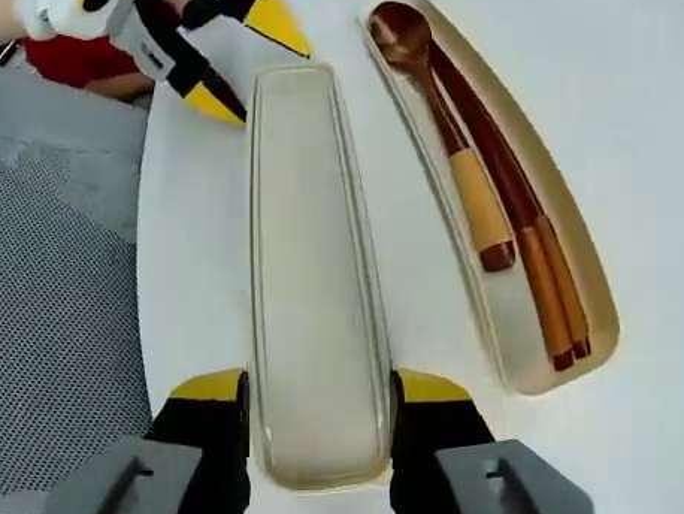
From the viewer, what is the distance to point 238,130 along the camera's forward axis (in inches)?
8.30

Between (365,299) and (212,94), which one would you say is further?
(212,94)

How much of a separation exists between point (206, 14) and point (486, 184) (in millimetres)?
411

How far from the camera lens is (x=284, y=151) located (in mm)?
162

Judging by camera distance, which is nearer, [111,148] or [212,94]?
[212,94]

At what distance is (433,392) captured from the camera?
96mm

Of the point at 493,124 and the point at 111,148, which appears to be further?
the point at 111,148

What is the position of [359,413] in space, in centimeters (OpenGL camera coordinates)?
(0.8, -6.5, -12.0)

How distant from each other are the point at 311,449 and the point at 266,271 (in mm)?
82

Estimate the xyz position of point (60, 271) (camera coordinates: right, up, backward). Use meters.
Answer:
(-0.221, -0.017, -0.176)

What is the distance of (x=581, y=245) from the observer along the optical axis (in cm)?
9.7

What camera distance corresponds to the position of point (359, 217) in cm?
14.9

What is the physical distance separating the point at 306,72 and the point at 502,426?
0.221m

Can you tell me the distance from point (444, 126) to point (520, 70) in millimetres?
72

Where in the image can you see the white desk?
[656,123]

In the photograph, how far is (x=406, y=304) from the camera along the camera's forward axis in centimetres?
13.7

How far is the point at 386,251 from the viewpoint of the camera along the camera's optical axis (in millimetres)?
146

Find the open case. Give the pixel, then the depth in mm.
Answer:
(499, 317), 119 mm

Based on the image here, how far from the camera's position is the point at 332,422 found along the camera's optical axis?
0.119m

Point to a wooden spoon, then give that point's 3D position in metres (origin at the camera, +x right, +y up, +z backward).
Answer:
(439, 108), at (0.051, 0.074, -0.142)

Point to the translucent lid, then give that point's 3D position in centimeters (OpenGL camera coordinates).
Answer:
(312, 272), at (-1.3, -0.7, -14.3)
